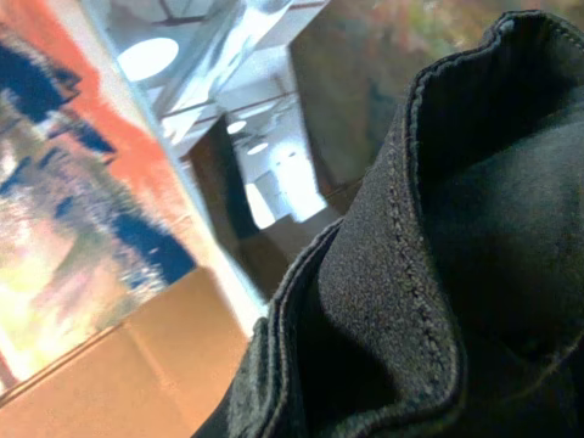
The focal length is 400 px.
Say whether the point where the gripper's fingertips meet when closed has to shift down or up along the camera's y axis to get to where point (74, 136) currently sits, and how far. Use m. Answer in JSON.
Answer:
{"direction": "up", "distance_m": 0.221}

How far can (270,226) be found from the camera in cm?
85.3

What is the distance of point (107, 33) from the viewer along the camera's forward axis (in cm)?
97.1

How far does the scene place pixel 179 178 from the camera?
102.1 cm

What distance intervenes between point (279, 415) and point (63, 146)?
990 mm

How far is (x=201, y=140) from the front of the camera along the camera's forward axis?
3.047 feet

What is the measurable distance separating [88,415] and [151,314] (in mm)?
226

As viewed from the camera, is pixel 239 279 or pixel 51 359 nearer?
pixel 51 359

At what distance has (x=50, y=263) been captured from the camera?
82.9 centimetres

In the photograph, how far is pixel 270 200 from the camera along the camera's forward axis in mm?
822

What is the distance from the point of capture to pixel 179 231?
99.5cm

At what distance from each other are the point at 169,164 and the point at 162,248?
0.710 ft

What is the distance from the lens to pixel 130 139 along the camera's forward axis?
0.972 m

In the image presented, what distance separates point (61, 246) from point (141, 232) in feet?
0.547

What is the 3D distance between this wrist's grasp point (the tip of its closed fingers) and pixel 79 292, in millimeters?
884

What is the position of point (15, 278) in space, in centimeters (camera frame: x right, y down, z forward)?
(-54.8, 11.7, 79.2)

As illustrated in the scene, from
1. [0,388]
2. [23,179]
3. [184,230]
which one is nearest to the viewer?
[0,388]

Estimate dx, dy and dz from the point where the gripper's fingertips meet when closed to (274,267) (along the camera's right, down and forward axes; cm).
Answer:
(-4.2, 7.5, 80.7)

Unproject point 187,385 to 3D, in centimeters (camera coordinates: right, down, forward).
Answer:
(-23.6, 37.8, 90.3)

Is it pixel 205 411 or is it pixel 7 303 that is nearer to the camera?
pixel 7 303

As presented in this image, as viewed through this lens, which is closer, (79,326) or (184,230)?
(79,326)

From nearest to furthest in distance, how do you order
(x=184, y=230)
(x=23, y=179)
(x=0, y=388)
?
(x=0, y=388)
(x=23, y=179)
(x=184, y=230)

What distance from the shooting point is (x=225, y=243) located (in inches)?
40.04

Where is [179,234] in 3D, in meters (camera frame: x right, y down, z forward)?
(-0.280, 0.038, 0.994)

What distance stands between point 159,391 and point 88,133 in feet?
1.989

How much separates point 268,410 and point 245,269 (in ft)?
3.105
